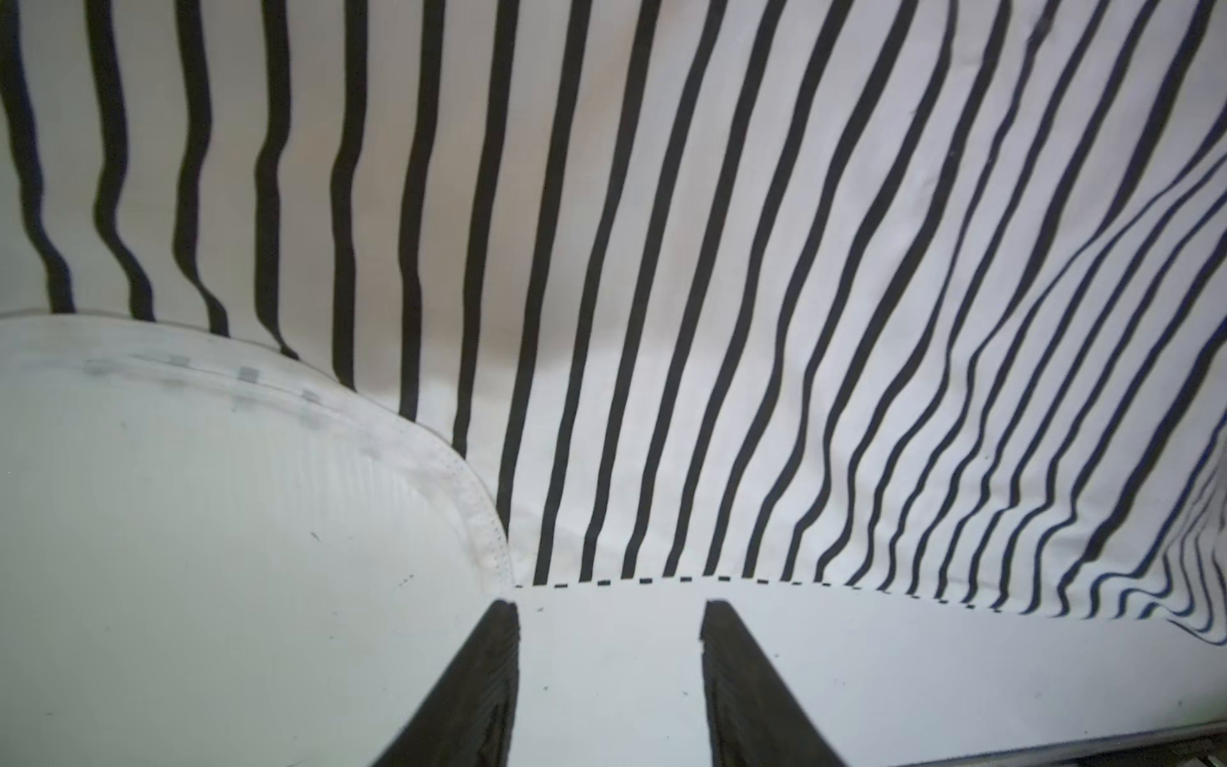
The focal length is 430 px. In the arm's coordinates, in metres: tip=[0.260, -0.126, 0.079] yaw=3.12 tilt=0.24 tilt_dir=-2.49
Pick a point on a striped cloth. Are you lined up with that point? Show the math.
Striped cloth: at (786, 278)
Spot straight below the gripper: (569, 462)
Error right in the picture ≈ 0.078 m
Error up in the picture ≈ 0.064 m
Picture right, in the arm's axes = (cos(yaw), sin(yaw)) = (cos(3.12), sin(3.12)) = (-1.000, 0.022)
Picture up, in the arm's axes = (-sin(yaw), cos(yaw)) = (-0.022, -1.000)
Move = error right × picture right + error up × picture up = 0.078 × (-1.000, 0.022) + 0.064 × (-0.022, -1.000) = (-0.079, -0.062) m
New position = tip + move = (0.260, -0.126) + (-0.079, -0.062) = (0.181, -0.188) m
Length of the move = √((-0.079)² + (-0.062)²) = 0.100 m
Lined up (within 0.02 m)? 0.100 ≥ 0.02, so no
